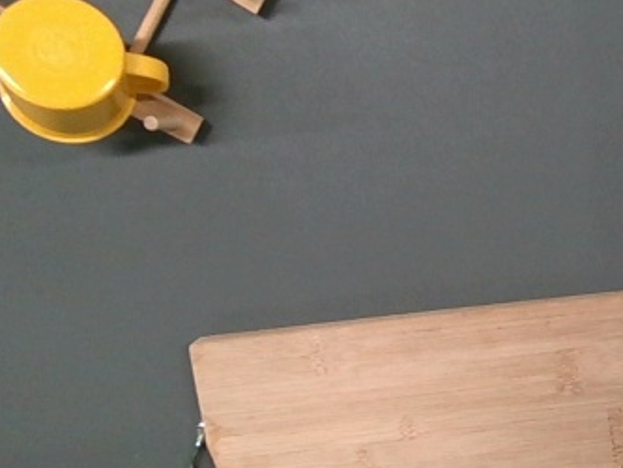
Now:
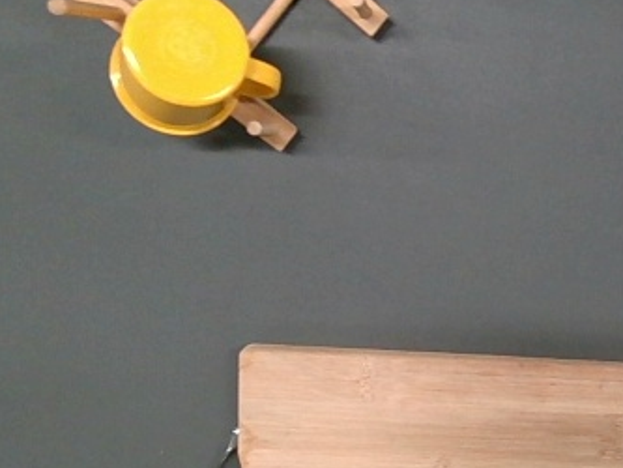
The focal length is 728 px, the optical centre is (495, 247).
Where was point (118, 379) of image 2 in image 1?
[80, 392]
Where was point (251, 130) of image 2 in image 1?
[148, 125]
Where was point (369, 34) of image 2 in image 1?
[254, 12]
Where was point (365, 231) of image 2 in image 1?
[289, 208]
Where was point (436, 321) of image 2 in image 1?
[375, 285]
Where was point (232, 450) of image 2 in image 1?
[201, 443]
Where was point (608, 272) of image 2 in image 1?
[536, 209]
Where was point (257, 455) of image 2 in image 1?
[225, 444]
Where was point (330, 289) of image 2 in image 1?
[266, 271]
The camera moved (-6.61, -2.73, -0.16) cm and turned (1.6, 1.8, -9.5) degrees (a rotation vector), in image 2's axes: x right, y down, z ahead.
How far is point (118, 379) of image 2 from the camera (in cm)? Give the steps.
In image 1: (80, 392)
Lens distortion: small
Without the rotation = (80, 392) rotated by (-1.6, -1.8, 9.5) degrees = (27, 342)
Disparity in x = 27 − 118 = -91 px
Pixels from centre = 27 − 495 = -468 px
Depth = (focal length × move right − pixels from centre × move ahead) / disparity = (728 × (-6.61) − (-468) × (-0.16)) / (-91) = (-4812.08 − 74.88) / (-91) = -4886.96 / (-91) = 53.7 cm
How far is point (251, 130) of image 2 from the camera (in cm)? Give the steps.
In image 1: (148, 125)
Lens distortion: small
Without the rotation = (148, 125) rotated by (-1.6, -1.8, 9.5) degrees = (145, 86)
Disparity in x = 145 − 251 = -106 px
Pixels from centre = 145 − 495 = -350 px
Depth = (focal length × move right − pixels from centre × move ahead) / disparity = (728 × (-6.61) − (-350) × (-0.16)) / (-106) = (-4812.08 − 56) / (-106) = -4868.08 / (-106) = 45.9 cm
